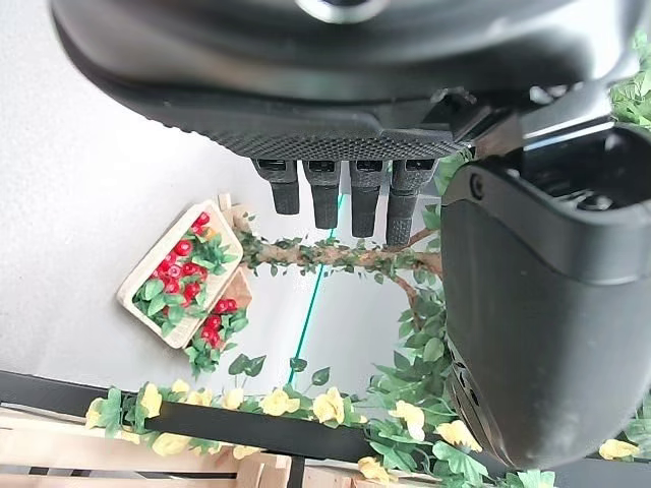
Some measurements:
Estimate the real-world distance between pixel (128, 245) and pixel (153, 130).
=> 38.5cm.
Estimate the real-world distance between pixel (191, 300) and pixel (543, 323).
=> 125.2cm.
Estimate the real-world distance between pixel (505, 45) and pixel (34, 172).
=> 97.5cm.
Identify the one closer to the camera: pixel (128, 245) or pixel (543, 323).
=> Pixel (543, 323).
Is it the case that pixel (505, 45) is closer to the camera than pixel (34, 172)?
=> Yes.
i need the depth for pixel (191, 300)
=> 115.5cm.
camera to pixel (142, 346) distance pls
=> 103.6cm.
